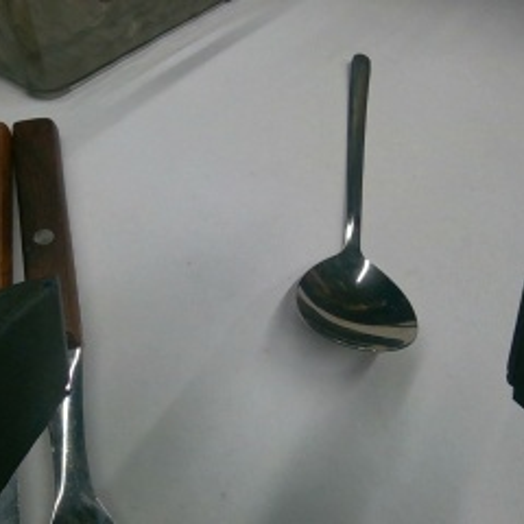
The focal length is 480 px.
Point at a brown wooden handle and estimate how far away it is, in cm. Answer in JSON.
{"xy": [42, 223], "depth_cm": 15.1}
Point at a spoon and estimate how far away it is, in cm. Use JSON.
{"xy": [354, 308], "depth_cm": 14.2}
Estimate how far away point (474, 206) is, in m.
0.196
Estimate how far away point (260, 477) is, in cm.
12.2
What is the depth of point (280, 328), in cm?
15.0
